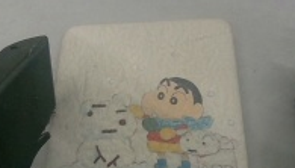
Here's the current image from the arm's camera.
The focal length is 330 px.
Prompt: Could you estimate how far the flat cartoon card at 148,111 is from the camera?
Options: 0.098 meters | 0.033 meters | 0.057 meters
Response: 0.098 meters

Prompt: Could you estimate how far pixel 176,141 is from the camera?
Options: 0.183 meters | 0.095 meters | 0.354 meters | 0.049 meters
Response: 0.095 meters

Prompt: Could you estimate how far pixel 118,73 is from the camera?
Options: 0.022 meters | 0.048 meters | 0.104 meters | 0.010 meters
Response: 0.104 meters

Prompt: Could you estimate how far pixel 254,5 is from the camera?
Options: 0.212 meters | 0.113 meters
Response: 0.113 meters

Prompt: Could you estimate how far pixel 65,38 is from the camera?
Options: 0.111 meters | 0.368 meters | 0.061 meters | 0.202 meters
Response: 0.111 meters

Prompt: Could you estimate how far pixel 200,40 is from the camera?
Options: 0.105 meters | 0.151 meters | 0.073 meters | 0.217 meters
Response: 0.105 meters

